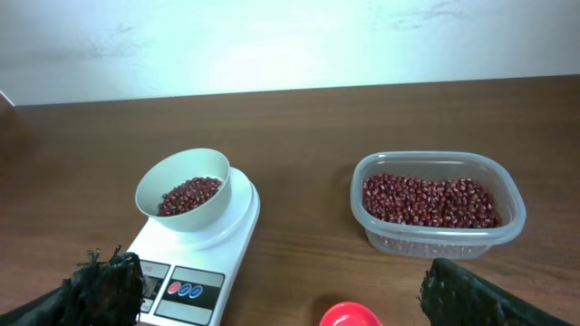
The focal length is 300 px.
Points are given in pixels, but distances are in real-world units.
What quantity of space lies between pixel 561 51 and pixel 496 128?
0.218m

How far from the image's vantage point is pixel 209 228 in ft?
1.185

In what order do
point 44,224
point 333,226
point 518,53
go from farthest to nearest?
point 518,53 → point 44,224 → point 333,226

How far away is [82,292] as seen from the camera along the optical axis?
6.8cm

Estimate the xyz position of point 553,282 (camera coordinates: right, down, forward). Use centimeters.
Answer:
(26.5, 11.9, 29.1)

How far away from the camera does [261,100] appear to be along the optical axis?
2.185 feet

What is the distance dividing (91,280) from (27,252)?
0.511 metres

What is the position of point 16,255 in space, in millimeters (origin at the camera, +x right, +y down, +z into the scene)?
(-404, 140, 436)

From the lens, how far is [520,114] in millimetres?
488

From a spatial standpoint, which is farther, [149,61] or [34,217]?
[149,61]

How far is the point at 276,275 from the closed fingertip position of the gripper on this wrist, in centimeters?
26.9

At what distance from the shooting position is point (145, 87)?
763 mm

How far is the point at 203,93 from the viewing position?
74.0 cm

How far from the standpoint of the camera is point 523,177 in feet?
1.283

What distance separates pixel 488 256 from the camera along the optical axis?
0.320m

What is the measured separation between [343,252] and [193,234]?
0.183m

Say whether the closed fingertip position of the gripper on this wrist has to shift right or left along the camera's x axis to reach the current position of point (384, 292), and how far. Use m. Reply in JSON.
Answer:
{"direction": "right", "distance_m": 0.103}

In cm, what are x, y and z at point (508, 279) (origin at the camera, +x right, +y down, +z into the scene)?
(22.7, 12.0, 29.9)

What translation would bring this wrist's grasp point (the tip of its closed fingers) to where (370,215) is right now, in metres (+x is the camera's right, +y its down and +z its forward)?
(0.083, 0.018, 0.201)

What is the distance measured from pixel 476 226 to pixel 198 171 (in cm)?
34.9

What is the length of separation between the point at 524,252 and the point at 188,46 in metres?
0.696

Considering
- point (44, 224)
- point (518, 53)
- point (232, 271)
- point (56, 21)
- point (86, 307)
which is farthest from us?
point (56, 21)

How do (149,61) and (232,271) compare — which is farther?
(149,61)

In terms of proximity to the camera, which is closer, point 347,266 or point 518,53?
point 347,266

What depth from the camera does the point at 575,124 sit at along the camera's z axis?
1.473 feet

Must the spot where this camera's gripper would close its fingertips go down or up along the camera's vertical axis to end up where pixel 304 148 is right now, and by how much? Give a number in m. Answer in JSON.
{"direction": "up", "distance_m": 0.058}

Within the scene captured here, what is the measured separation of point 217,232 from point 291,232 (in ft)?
0.310
